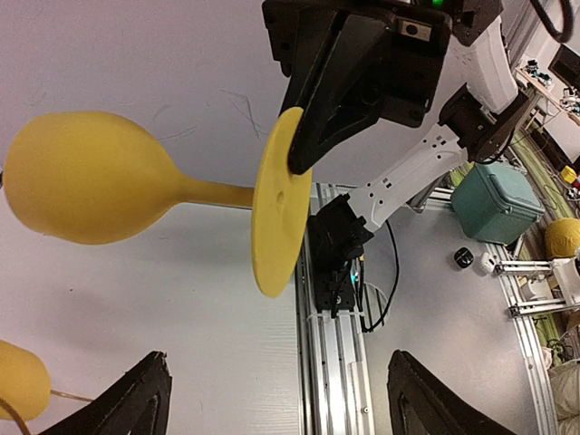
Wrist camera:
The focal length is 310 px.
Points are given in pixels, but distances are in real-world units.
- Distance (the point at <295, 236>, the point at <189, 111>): 45.5 cm
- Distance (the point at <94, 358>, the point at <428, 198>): 81.4 cm
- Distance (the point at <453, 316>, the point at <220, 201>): 60.5 cm
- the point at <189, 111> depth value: 51.5 cm
